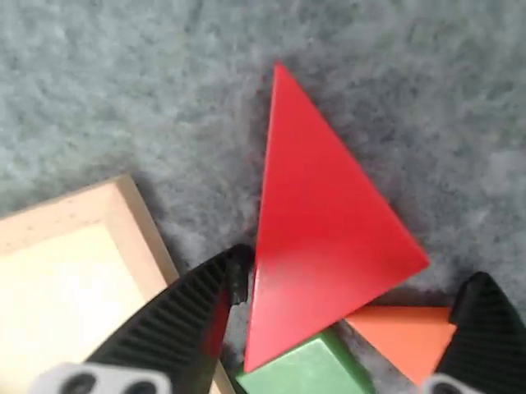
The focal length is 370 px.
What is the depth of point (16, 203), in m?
0.118
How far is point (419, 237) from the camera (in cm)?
10.6
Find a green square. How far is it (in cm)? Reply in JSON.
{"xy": [318, 367], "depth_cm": 11.4}
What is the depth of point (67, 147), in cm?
10.9
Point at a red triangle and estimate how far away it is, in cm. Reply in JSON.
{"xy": [333, 249], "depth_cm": 10.2}
